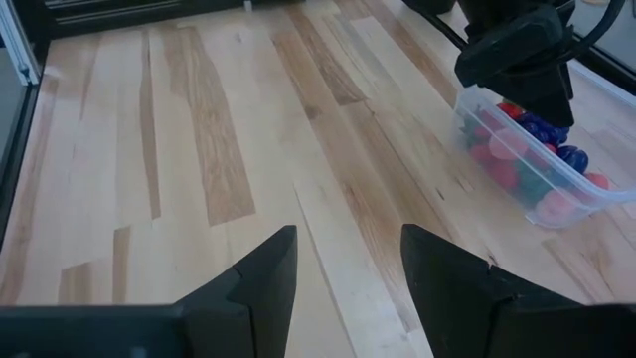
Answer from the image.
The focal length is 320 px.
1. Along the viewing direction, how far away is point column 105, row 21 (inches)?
19.8 inches
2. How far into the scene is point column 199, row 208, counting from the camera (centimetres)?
32.0 centimetres
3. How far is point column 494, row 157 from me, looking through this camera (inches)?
12.5 inches
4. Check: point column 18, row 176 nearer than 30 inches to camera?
yes
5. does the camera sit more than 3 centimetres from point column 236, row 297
yes
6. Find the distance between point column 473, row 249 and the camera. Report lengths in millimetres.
295 millimetres
